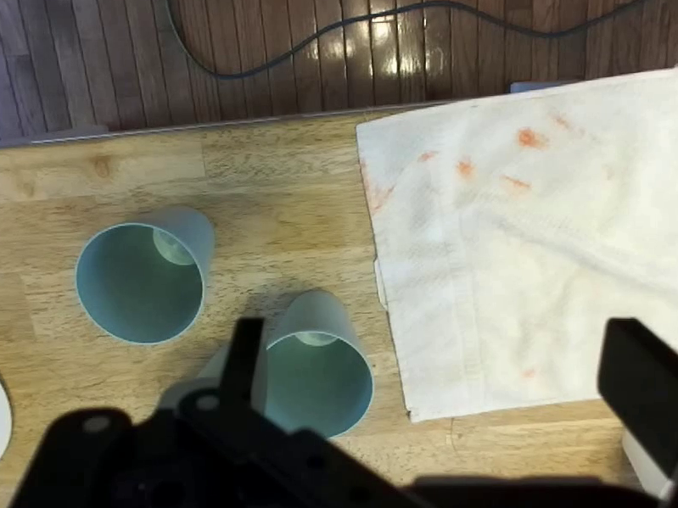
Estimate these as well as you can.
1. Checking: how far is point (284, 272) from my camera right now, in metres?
0.552 metres.
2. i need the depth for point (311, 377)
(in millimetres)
518 millimetres.
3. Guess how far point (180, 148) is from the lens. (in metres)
0.520 metres.
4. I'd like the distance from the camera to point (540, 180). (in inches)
20.6 inches.
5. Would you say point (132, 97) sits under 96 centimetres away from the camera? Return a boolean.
False
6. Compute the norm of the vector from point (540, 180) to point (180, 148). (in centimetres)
30.2 centimetres.
